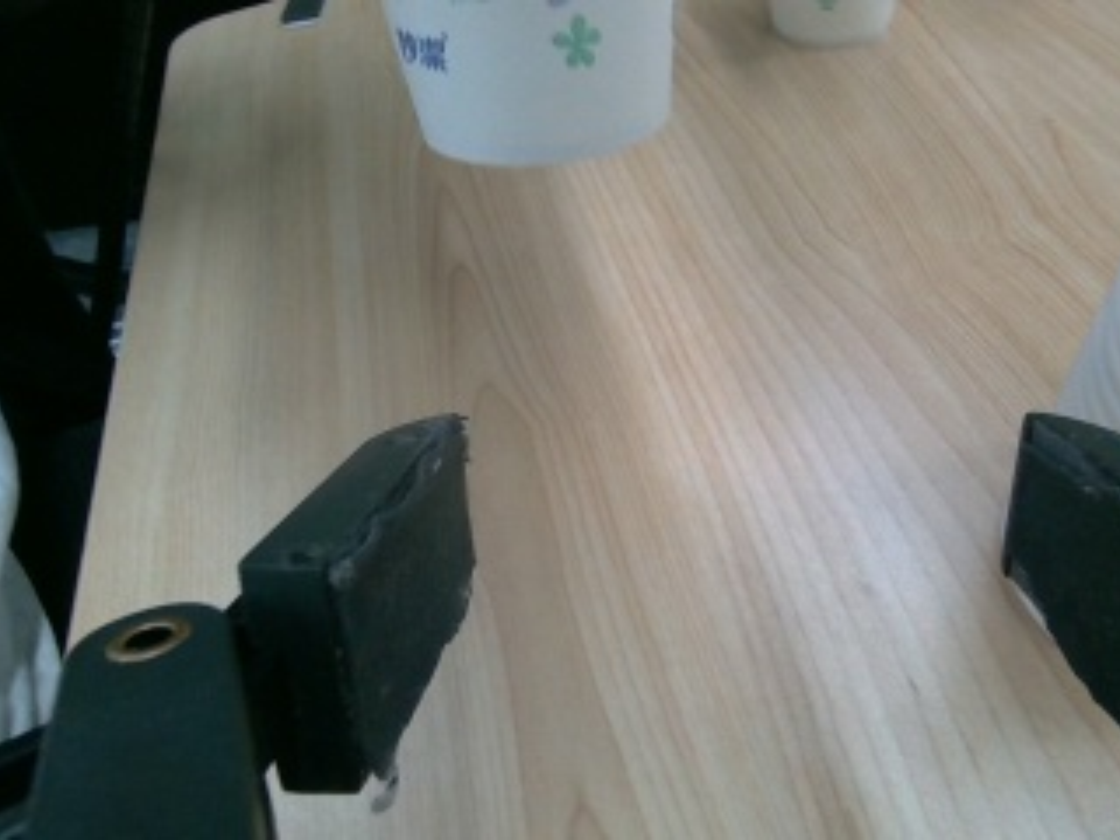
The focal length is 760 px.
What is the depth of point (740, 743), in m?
0.172
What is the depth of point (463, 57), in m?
0.134
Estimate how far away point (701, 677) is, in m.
0.182
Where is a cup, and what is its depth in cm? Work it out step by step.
Position in the image: (537, 75)
Edge pixels: (407, 82), (670, 82)
Size in pixels = 670 − 407 = 263 px
Physical size ≈ 5.0 cm
Distance from the camera = focal length × physical size / size in pixels = 760 × 5.0 / 263 = 14.4 cm
